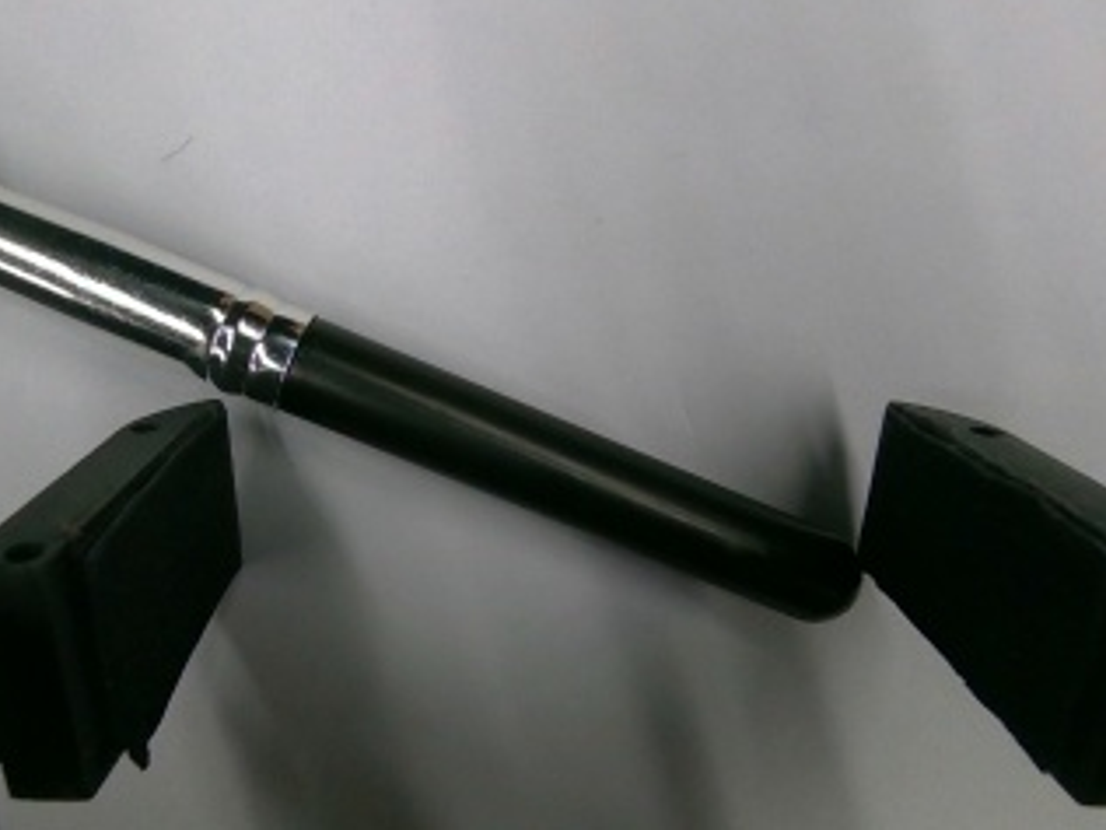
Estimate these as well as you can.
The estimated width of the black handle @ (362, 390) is 1.0 cm.
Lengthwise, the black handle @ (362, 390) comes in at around 7.0 cm.
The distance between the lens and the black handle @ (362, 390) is 8.6 cm.
